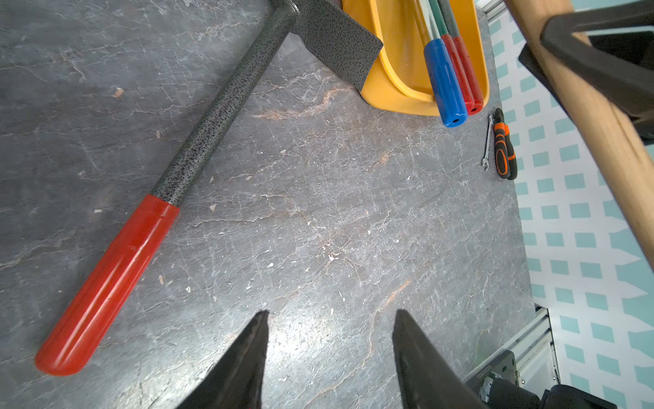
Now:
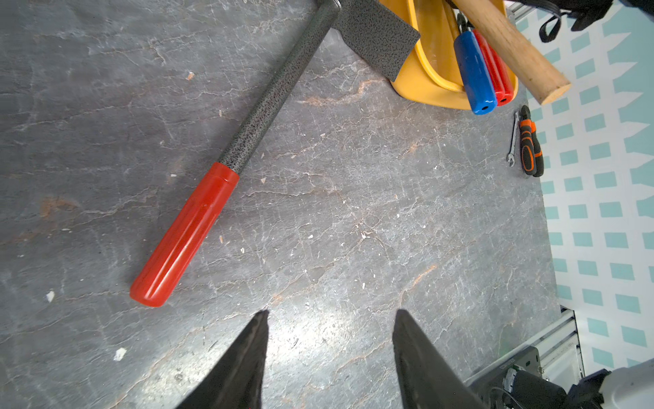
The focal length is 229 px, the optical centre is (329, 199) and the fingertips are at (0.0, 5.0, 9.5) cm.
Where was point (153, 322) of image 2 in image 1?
[73, 388]
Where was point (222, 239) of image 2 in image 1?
[162, 279]
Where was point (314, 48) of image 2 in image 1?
[268, 57]
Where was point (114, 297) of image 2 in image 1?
[19, 364]
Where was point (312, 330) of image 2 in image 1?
[274, 368]
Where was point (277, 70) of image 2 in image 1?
[225, 83]
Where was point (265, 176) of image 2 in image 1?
[215, 202]
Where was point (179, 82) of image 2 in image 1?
[103, 100]
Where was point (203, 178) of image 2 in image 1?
[133, 214]
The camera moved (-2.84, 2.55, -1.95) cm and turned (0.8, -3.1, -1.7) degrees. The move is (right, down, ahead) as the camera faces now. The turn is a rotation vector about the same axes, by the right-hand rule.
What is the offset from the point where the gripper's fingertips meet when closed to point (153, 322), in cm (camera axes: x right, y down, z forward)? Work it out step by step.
In image 1: (73, 388)
Lens distortion: small
Without the rotation = (73, 388) rotated by (-0.8, 3.1, 1.7) degrees = (92, 375)
Parallax in x = 92 - 153 = -61 px
Pixels from centre = 92 - 329 = -237 px
Depth = (focal length · move right - pixels from centre · move ahead) / parallax = (229 · (-2.84) - (-237) · (-1.95)) / (-61) = (-650.36 - 462.15) / (-61) = -1112.51 / (-61) = 18.2 cm
Right of the camera ≈ -14.0 cm
Down from the camera ≈ 9.2 cm
From the fingertips = (right, down, depth) - fingertips = (-14.0, 9.2, 18.2) - (0.0, 5.0, 9.5) = (-14.0, 4.2, 8.7) cm
Is that point where the fingertips would close? no
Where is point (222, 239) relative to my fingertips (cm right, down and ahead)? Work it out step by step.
In image 1: (162, 279)
Lens distortion: small
Without the rotation = (162, 279) rotated by (-0.8, 3.1, 1.7) degrees = (177, 275)
Parallax in x = 177 - 222 = -45 px
Pixels from centre = 177 - 329 = -152 px
Depth = (focal length · move right - pixels from centre · move ahead) / parallax = (229 · (-2.84) - (-152) · (-1.95)) / (-45) = (-650.36 - 296.4) / (-45) = -946.76 / (-45) = 21.0 cm
Right of the camera ≈ -9.8 cm
Down from the camera ≈ 3.4 cm
From the fingertips = (right, down, depth) - fingertips = (-9.8, 3.4, 21.0) - (0.0, 5.0, 9.5) = (-9.8, -1.6, 11.5) cm
Is that point where the fingertips would close? no
